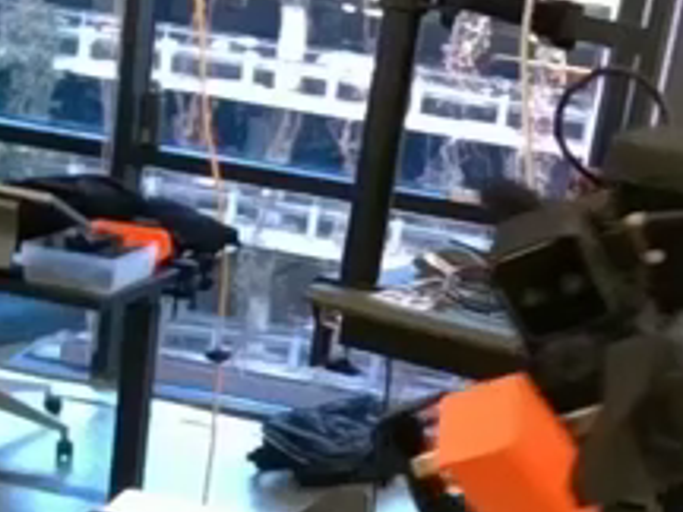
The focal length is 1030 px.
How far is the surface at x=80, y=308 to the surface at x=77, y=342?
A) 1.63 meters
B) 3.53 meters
A) 1.63 meters

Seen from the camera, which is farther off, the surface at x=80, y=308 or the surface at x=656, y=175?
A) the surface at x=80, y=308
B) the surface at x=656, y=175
A) the surface at x=80, y=308

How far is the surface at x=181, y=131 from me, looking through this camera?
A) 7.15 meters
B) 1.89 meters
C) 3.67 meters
C) 3.67 meters

